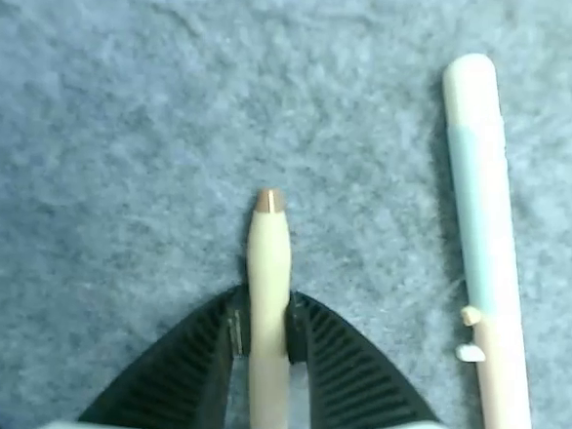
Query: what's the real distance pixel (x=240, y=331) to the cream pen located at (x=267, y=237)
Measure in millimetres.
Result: Around 24 mm.
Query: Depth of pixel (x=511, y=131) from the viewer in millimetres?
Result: Around 110 mm.
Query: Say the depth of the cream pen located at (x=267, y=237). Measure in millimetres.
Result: Around 108 mm.
